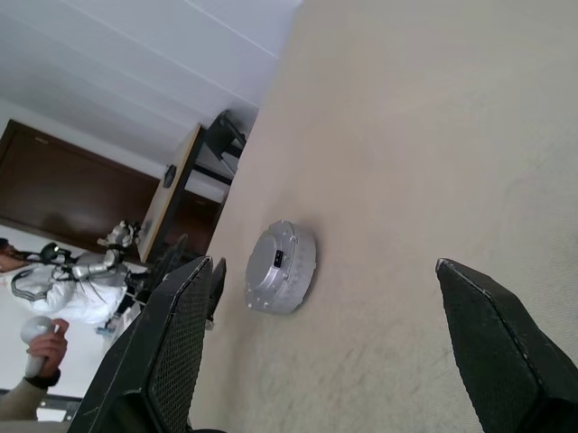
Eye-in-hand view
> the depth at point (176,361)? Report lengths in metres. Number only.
0.073
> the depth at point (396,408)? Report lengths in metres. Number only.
0.187
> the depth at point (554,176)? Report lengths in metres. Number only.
0.163
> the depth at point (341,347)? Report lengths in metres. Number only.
0.241
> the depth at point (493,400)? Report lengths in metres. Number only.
0.073
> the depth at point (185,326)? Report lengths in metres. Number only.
0.079
